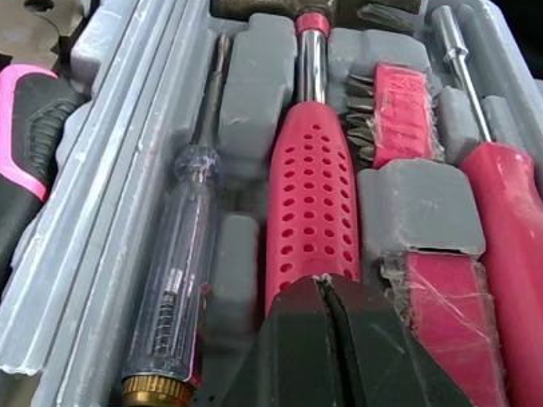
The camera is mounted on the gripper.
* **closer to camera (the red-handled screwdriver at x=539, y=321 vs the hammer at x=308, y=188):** The red-handled screwdriver
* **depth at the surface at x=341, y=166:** 13.3 cm
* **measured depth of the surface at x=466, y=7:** 20.2 cm
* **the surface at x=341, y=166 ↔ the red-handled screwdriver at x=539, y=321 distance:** 5.7 cm
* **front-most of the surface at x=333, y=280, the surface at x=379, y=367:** The surface at x=379, y=367
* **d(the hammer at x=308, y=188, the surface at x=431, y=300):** 3.8 cm
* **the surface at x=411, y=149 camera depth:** 14.2 cm
